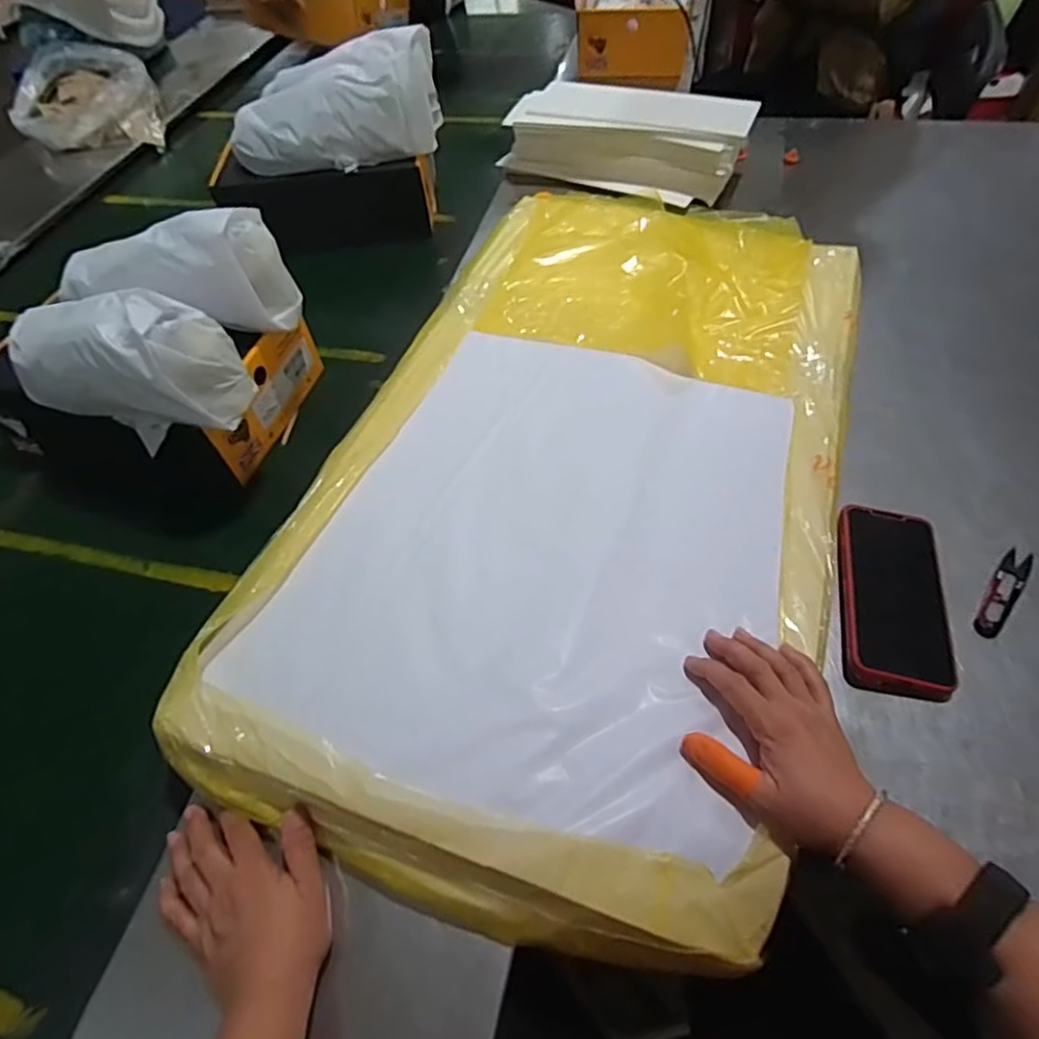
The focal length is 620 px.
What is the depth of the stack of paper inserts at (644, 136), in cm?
94.9
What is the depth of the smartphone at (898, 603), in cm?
53.5
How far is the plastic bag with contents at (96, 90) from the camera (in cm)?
124.4
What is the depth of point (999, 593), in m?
0.539
